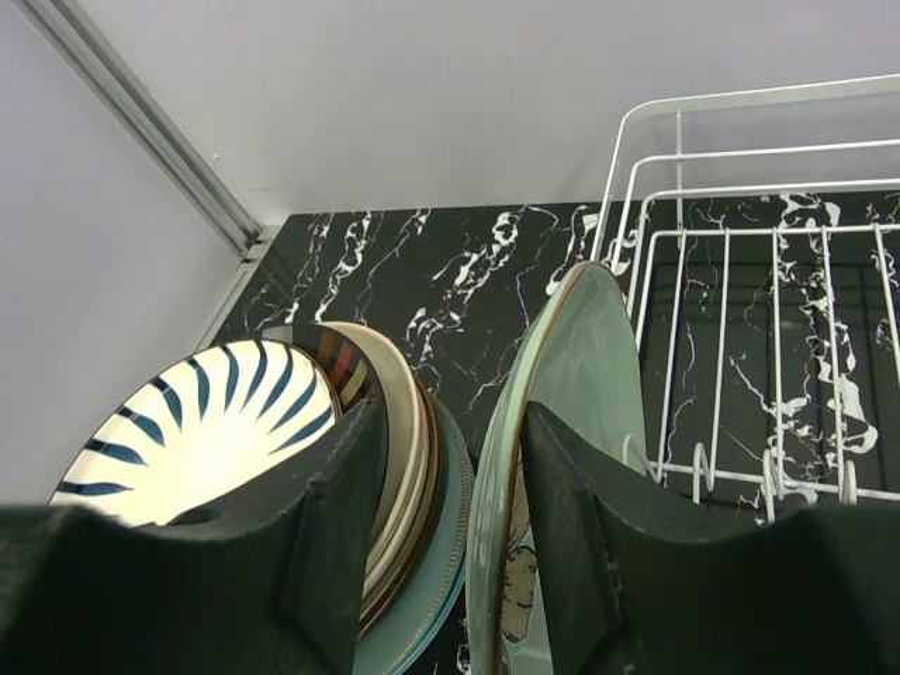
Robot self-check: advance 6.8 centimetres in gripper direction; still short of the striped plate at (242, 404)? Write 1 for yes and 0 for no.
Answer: 1
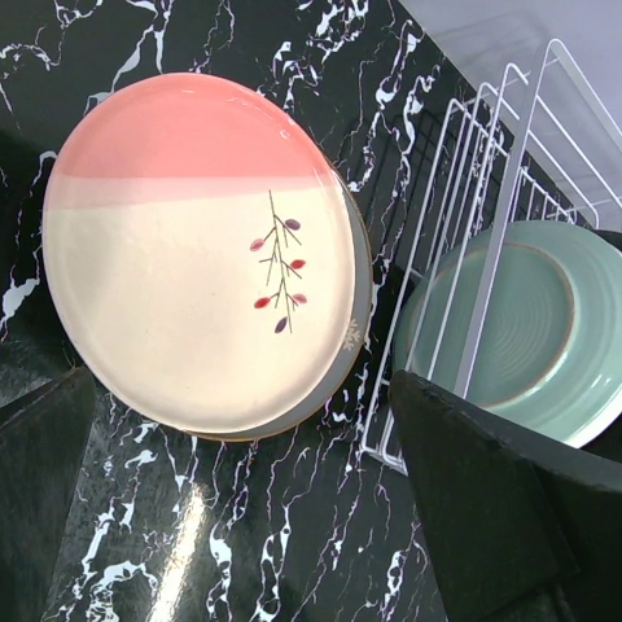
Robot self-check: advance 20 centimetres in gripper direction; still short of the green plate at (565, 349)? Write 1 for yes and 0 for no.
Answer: 0
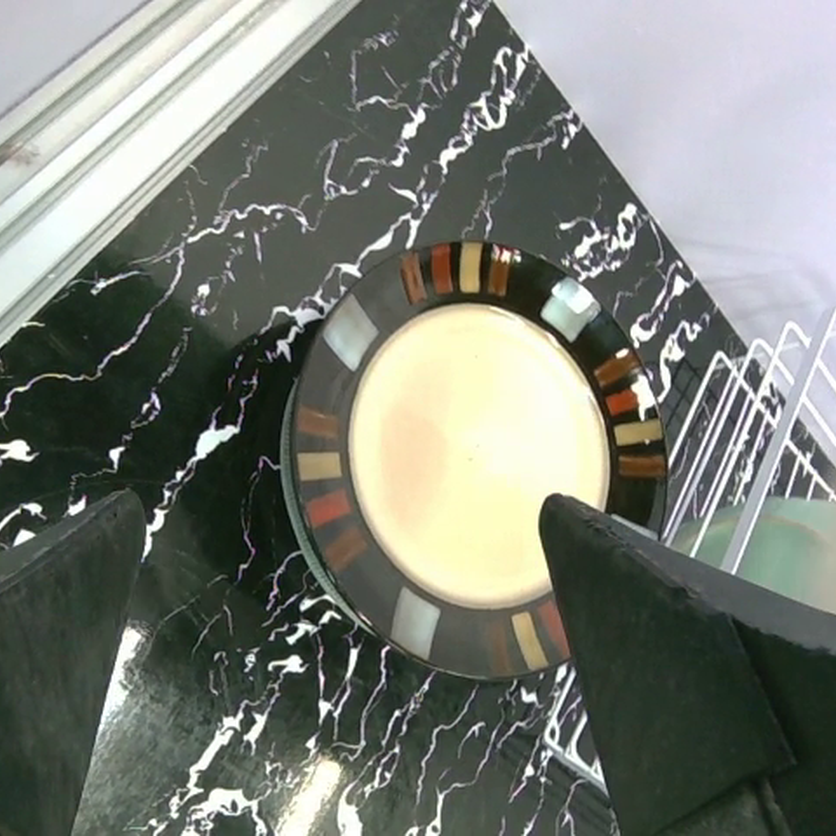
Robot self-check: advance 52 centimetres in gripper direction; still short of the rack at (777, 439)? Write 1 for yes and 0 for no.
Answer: 0
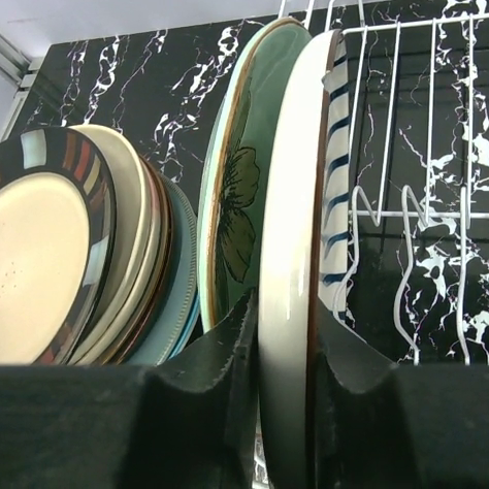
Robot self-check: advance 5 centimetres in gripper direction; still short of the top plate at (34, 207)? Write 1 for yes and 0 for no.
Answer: 1
